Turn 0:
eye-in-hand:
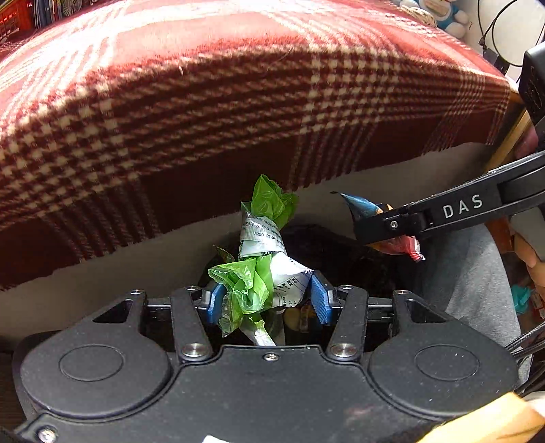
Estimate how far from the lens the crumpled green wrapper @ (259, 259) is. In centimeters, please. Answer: 14.8 centimetres
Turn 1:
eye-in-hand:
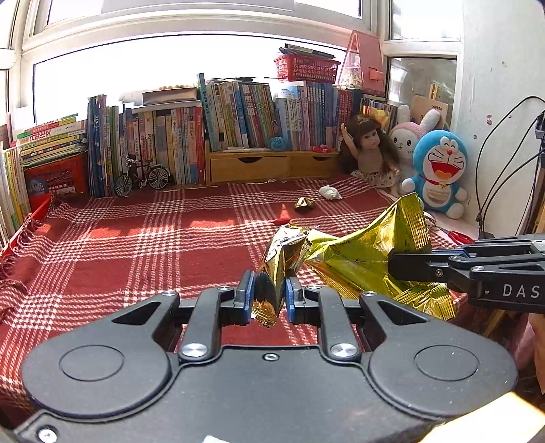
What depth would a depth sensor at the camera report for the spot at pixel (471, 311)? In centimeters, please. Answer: 34.5 centimetres
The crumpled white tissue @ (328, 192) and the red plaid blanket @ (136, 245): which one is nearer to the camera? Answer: the red plaid blanket
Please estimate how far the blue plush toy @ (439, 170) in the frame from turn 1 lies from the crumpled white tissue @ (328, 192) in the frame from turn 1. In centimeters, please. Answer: 31.6 centimetres
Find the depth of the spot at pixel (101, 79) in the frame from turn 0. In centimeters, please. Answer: 9.8 centimetres
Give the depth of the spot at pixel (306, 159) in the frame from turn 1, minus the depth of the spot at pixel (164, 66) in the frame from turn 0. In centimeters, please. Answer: 68.9 centimetres
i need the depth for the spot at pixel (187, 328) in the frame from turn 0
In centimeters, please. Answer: 7.0 centimetres
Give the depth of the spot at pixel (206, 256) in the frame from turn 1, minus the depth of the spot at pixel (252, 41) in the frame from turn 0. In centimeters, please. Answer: 28.5 centimetres
